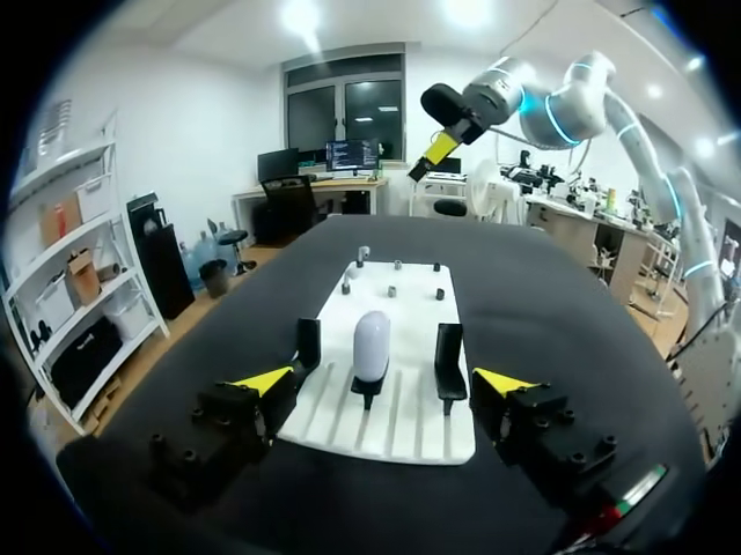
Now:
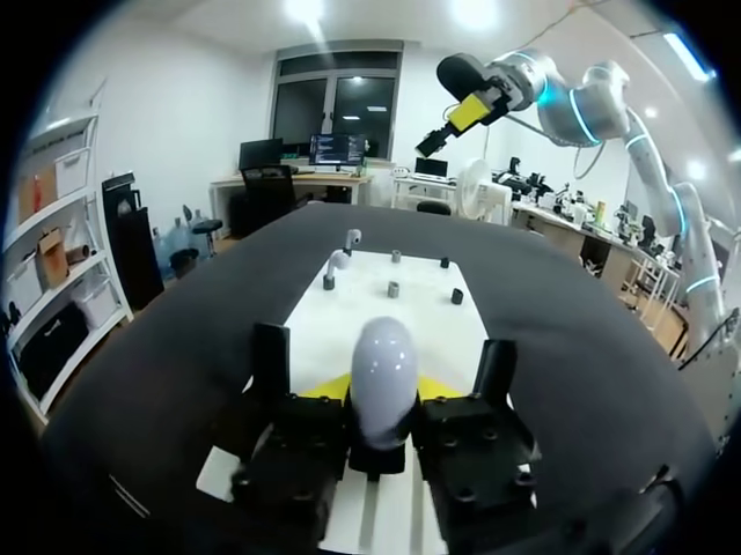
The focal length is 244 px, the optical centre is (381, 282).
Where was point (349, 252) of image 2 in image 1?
[361, 264]
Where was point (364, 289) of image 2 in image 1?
[371, 292]
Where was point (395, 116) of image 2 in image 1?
[405, 117]
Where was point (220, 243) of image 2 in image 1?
[246, 252]
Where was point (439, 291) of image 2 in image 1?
[428, 291]
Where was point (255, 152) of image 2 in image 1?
[272, 162]
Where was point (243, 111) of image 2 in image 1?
[256, 124]
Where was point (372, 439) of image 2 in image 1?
[361, 375]
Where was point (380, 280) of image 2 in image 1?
[383, 285]
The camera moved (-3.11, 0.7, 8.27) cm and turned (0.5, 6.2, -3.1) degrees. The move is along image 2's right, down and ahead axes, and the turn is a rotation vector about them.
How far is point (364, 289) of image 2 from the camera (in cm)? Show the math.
In image 1: (371, 292)
Lens distortion: small
Corrected for the turn = (371, 292) rotated by (-0.5, -6.2, 3.1) degrees = (344, 293)
Parallax in x = 344 − 364 = -20 px
Pixels from centre = 344 − 381 = -37 px
Depth = (focal length × move right − pixels from centre × move ahead) ÷ parallax = (244 × (-3.11) − (-37) × 8.27) ÷ (-20) = (-758.84 − (-305.99)) ÷ (-20) = -452.85 ÷ (-20) = 22.6 cm
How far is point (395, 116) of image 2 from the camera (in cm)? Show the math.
In image 1: (405, 117)
Lens distortion: too large to triangulate
Depth by eye ≈ 225.4 cm
